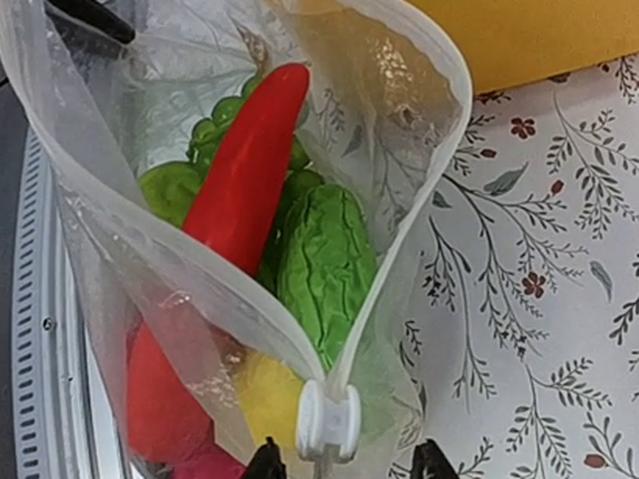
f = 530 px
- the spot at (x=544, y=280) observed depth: 275 mm.
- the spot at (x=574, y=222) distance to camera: 281 mm.
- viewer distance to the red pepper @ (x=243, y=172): 178 mm.
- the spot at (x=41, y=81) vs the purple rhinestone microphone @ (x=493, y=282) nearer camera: No purple rhinestone microphone visible.
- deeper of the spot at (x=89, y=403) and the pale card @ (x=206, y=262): Not in view.
